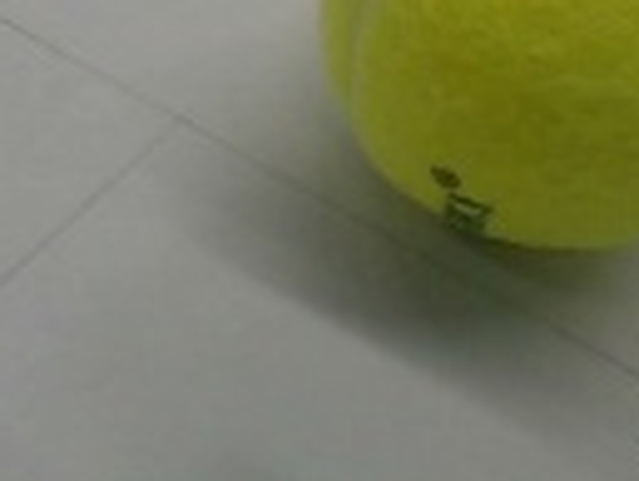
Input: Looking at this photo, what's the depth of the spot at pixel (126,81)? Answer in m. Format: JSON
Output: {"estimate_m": 0.187}
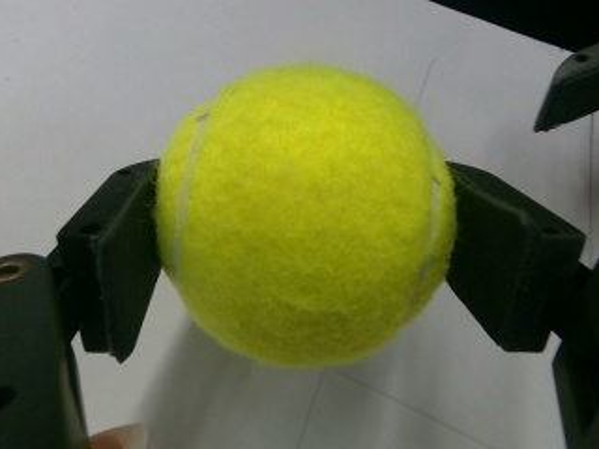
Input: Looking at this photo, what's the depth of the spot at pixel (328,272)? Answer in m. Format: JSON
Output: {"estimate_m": 0.061}
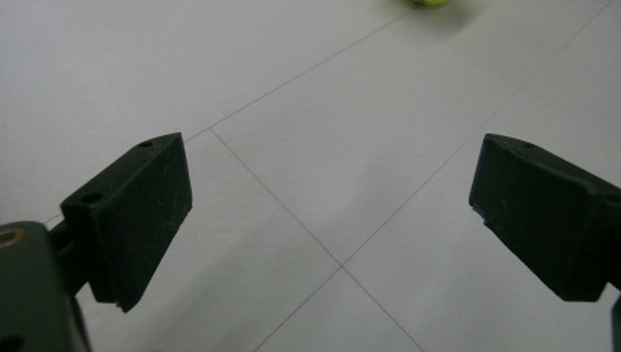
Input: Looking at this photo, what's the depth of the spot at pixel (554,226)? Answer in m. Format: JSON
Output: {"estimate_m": 0.069}
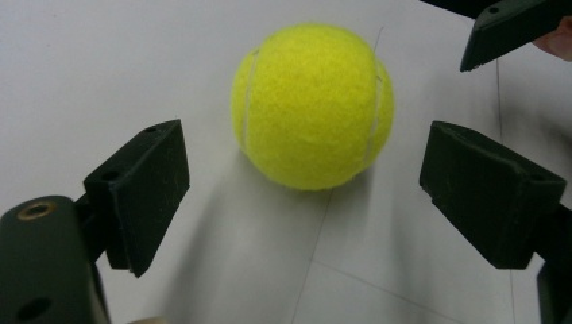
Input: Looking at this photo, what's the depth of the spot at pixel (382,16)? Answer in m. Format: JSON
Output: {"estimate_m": 0.240}
